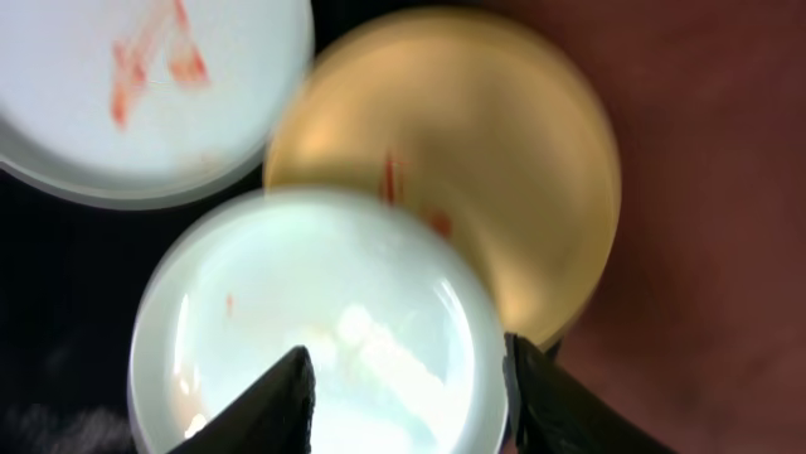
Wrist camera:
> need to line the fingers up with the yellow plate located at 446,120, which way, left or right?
right
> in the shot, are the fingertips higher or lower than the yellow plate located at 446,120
lower
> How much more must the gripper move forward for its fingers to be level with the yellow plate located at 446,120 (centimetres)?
16.8cm
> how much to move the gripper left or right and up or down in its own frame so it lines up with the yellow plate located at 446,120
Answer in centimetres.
right by 2.6cm, up by 2.8cm
